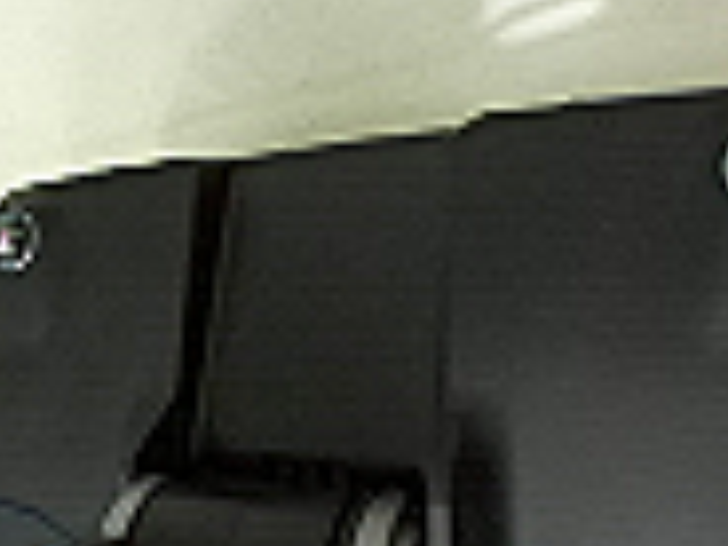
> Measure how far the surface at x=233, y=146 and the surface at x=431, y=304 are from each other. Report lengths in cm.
~44.9 centimeters
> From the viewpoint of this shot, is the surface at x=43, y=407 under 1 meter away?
yes
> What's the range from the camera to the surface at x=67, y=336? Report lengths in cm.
54.4 centimeters, roughly.
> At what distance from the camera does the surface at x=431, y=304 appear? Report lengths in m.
About 0.484 meters from the camera.
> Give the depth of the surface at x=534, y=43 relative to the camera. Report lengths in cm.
The surface at x=534, y=43 sits about 76.6 centimeters away.
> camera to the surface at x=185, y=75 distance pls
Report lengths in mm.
The camera is 885 millimeters from the surface at x=185, y=75.
